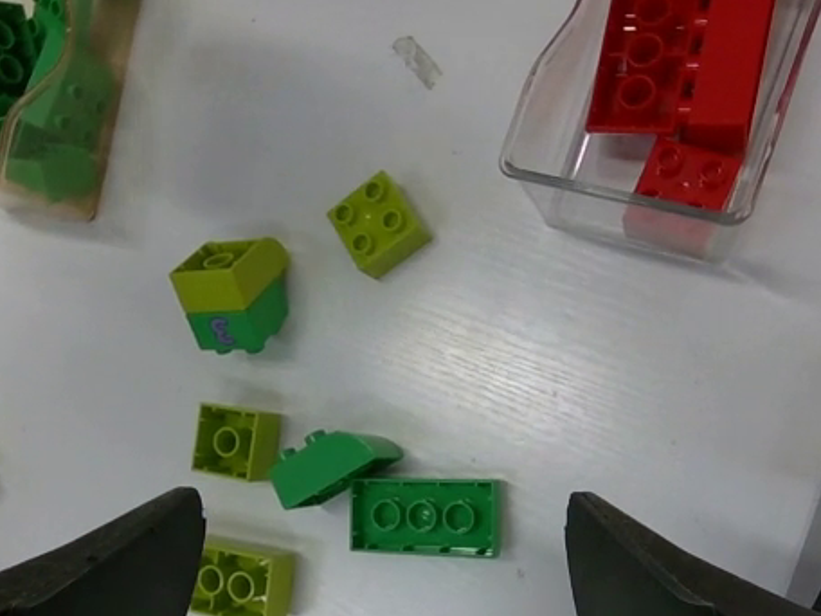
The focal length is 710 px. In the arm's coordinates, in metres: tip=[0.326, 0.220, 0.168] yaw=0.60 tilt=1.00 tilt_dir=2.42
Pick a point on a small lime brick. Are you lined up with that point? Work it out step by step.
Small lime brick: pixel (378, 224)
Where the gripper would land if lowered vertically: (531, 493)
Gap right in the image ≈ -0.058 m
Gap up in the image ≈ 0.112 m
Image right, in the arm's axes = (cos(yaw), sin(yaw)) = (cos(0.60), sin(0.60)) = (0.825, 0.565)
Image up, in the arm's axes = (-sin(yaw), cos(yaw)) = (-0.565, 0.825)
Move = gap right × image right + gap up × image up = -0.058 × (0.825, 0.565) + 0.112 × (-0.565, 0.825) = (-0.111, 0.060) m
Target = tip + move = (0.326, 0.220) + (-0.111, 0.060) = (0.215, 0.280) m
Length of the move = √((-0.111)² + 0.060²) = 0.126 m
Lined up (within 0.02 m)? 0.126 ≥ 0.02, so no
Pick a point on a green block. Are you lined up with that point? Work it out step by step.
Green block: pixel (402, 516)
Where the gripper would land if lowered vertically: (531, 493)
Gap right in the image ≈ -0.053 m
Gap up in the image ≈ -0.010 m
Image right, in the arm's axes = (cos(yaw), sin(yaw)) = (cos(0.60), sin(0.60)) = (0.825, 0.565)
Image up, in the arm's axes = (-sin(yaw), cos(yaw)) = (-0.565, 0.825)
Move = gap right × image right + gap up × image up = -0.053 × (0.825, 0.565) + (-0.010) × (-0.565, 0.825) = (-0.038, -0.038) m
Target = tip + move = (0.326, 0.220) + (-0.038, -0.038) = (0.288, 0.182) m
Length of the move = √((-0.038)² + (-0.038)²) = 0.054 m
Lined up (within 0.02 m)? 0.054 ≥ 0.02, so no
